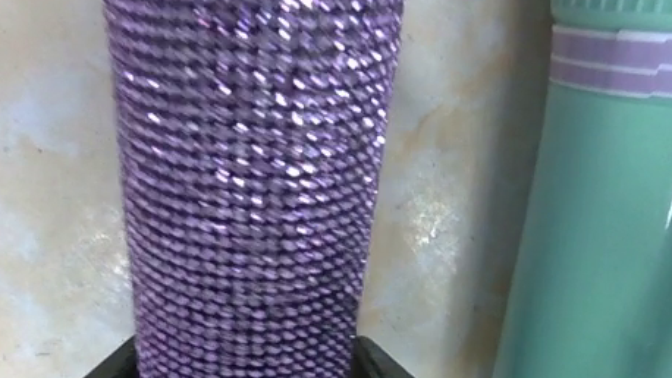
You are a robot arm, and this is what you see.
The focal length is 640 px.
Exercise: find the lateral displacement from the fingertips to the mint-green microphone @ 646,213.
a) left: 6.1 cm b) right: 6.1 cm
-> b
Tell me how far into the scene the glittery purple microphone @ 251,213 sits, measured from the camera.
a) 3.8 cm b) 2.4 cm c) 9.5 cm d) 6.0 cm
-> c
